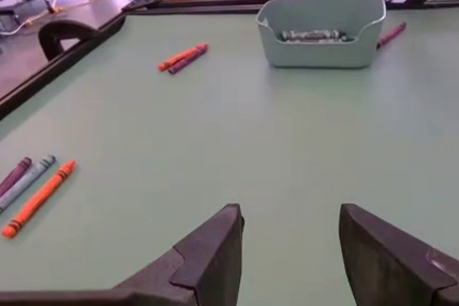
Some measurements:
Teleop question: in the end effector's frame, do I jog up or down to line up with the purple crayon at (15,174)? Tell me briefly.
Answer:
The gripper should go down.
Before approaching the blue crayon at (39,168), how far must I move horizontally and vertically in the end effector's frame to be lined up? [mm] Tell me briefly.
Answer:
It's 216 mm to the left and 60 mm down.
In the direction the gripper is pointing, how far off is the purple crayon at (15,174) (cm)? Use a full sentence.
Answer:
Counting only the direction the gripper points, the purple crayon at (15,174) is ahead of the jaw tips by 19.5 cm.
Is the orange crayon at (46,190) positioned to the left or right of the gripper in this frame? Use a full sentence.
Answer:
The orange crayon at (46,190) is positioned to the gripper's left.
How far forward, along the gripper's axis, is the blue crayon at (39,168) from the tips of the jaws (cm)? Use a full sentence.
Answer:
Along the tool axis, the blue crayon at (39,168) sits beyond the tool tip by 20.3 cm.
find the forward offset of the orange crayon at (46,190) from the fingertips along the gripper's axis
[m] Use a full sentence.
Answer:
Looking down the gripper's axis, the fingertips are behind the orange crayon at (46,190) by 0.171 m.
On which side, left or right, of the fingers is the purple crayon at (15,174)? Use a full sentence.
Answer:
To line up with the purple crayon at (15,174), the gripper must shift left.
